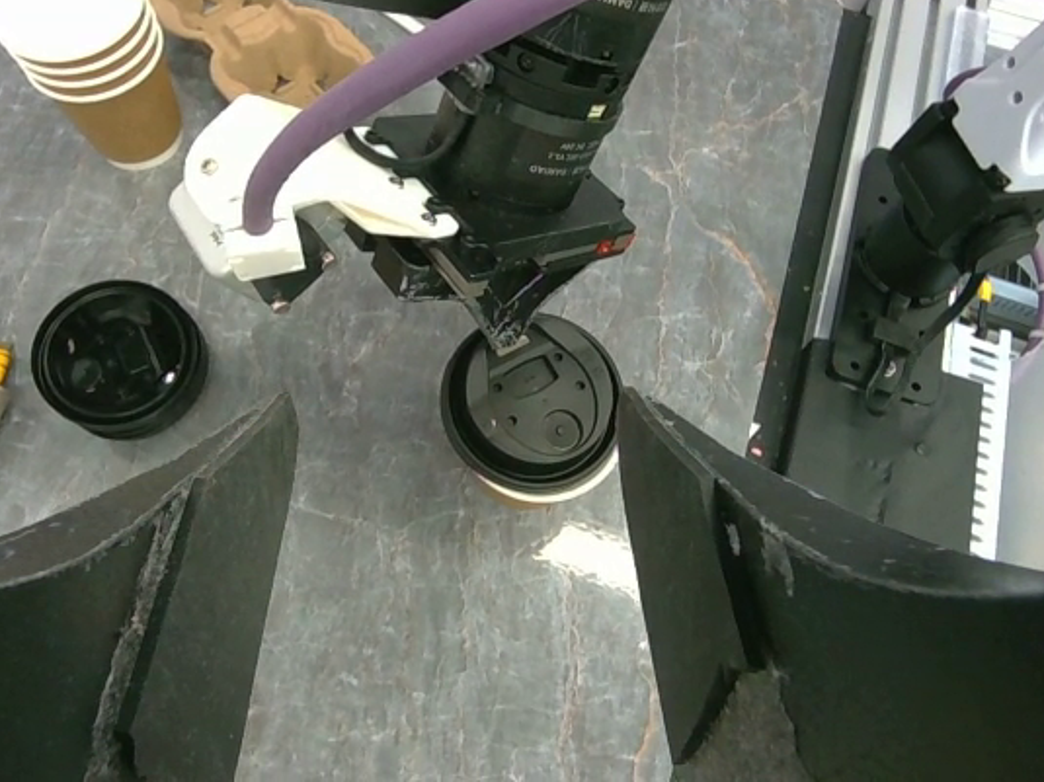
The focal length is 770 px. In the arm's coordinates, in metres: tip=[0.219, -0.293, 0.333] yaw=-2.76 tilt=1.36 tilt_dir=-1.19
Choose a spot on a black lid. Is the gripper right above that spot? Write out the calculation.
Black lid: pixel (121, 357)
Going straight down, the gripper lands at: (464, 612)
Error right in the image ≈ -0.202 m
Error up in the image ≈ 0.137 m
Image right, in the arm's axes = (cos(yaw), sin(yaw)) = (cos(-2.76), sin(-2.76)) = (-0.928, -0.372)
Image up, in the arm's axes = (-sin(yaw), cos(yaw)) = (0.372, -0.928)
Move = error right * image right + error up * image up = -0.202 * (-0.928, -0.372) + 0.137 * (0.372, -0.928) = (0.238, -0.052) m
Target = tip + move = (0.219, -0.293) + (0.238, -0.052) = (0.457, -0.345) m
Length of the move = sqrt(0.238^2 + (-0.052)^2) = 0.244 m
Lined up (within 0.02 m)? 0.244 >= 0.02, so no
